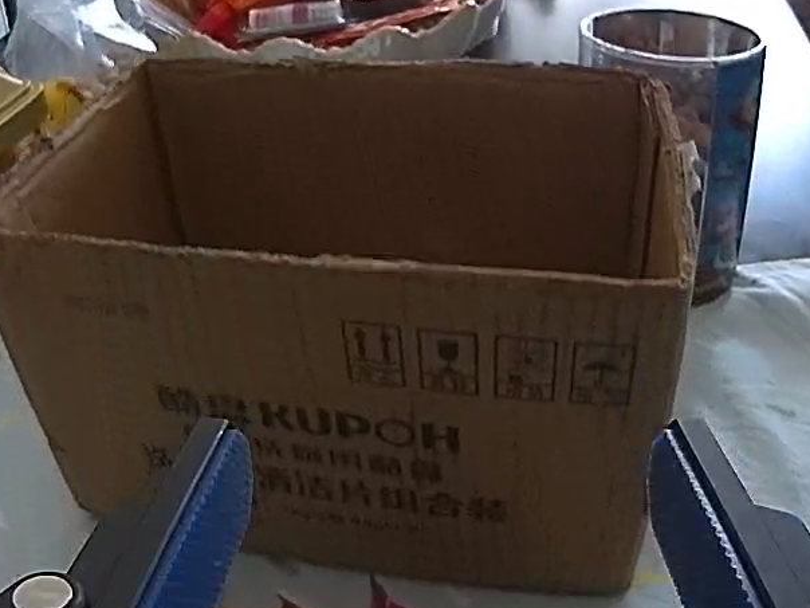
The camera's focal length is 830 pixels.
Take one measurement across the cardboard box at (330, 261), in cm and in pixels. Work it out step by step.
Actual span ≈ 20.0 cm
Edge pixels: (302, 557), (349, 64)
Span in pixels = √((349 - 302)² + (557 - 64)²) = 495 px
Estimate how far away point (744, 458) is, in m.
0.336
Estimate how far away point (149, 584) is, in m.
0.077
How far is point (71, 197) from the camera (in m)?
0.305
